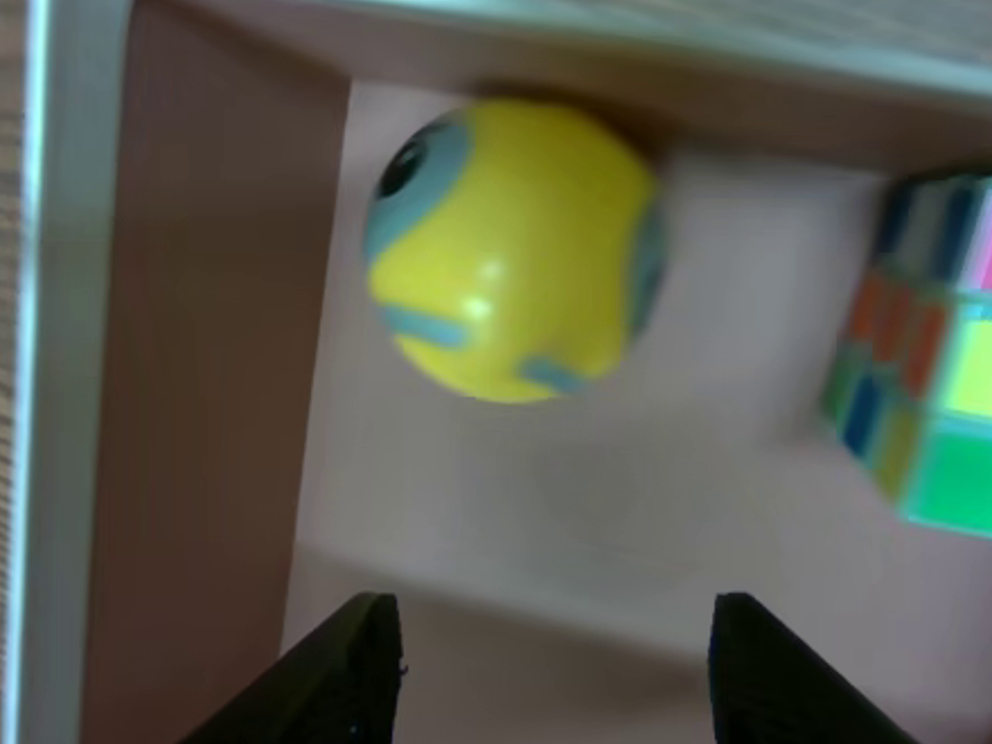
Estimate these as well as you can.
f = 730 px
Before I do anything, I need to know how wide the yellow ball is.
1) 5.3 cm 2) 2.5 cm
1
